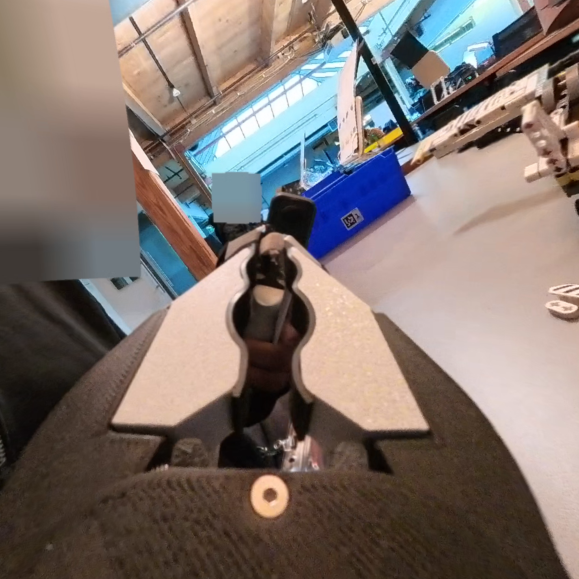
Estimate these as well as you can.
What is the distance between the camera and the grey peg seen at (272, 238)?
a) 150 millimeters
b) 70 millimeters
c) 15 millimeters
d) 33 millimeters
a
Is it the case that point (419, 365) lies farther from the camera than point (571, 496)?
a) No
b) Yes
a
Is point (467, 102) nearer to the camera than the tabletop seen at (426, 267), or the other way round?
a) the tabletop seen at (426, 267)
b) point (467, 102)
a
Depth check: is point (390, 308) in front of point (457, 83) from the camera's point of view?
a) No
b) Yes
b
